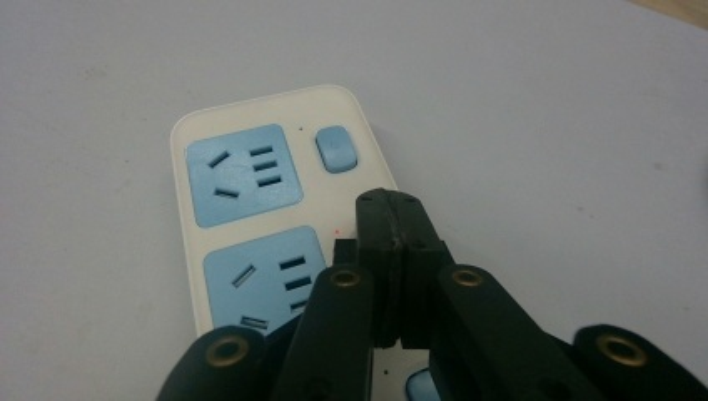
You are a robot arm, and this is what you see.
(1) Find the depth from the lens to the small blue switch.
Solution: 0.127 meters.
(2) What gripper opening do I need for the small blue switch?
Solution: 0.012 meters.
